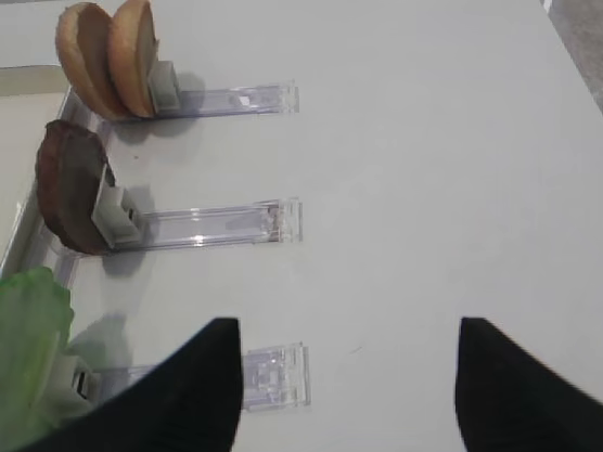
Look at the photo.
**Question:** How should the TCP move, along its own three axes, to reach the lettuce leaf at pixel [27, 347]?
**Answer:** 14.9 cm left, 6.8 cm down, 11.0 cm forward

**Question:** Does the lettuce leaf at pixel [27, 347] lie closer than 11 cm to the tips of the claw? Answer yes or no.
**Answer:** no

